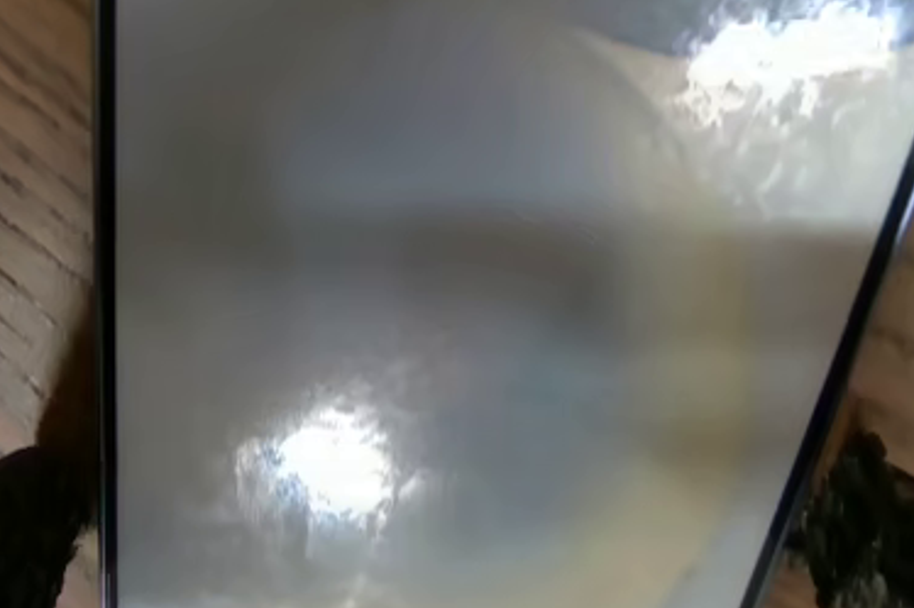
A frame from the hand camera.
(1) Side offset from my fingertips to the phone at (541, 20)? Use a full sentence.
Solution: The TCP must translate sideways to align with the phone, by 0.9 cm right.
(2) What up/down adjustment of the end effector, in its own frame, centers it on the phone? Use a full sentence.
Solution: To line the gripper up with the phone in its own frame, it must move 5.5 cm up.
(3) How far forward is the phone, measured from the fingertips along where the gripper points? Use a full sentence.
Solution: The forward offset of the phone from the gripper's fingertips along the gripper's pointing direction is 0.5 cm.
